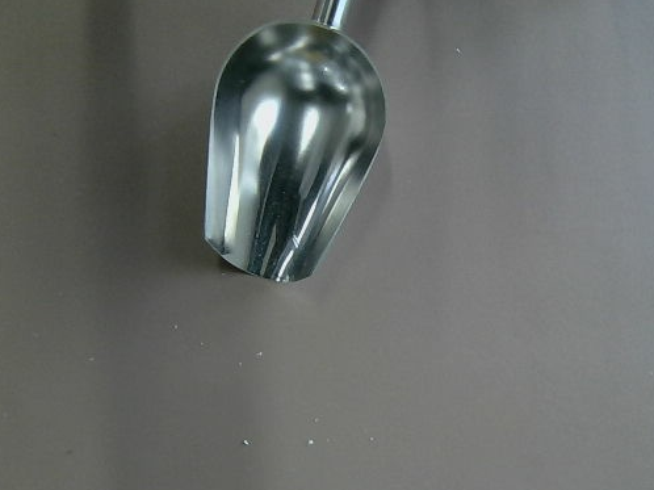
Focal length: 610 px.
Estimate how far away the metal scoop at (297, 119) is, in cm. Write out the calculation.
Real span ≈ 14.5 cm
Edge pixels: (287, 282), (304, 22)
Span in pixels = sqrt((304 - 287)^2 + (282 - 22)^2) = 261 px
Depth = focal length * real span / span in pixels = 610 * 14.5 / 261 = 33.9 cm
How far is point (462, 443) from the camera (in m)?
0.39
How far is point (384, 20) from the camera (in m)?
0.39
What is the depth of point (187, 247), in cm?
37.6
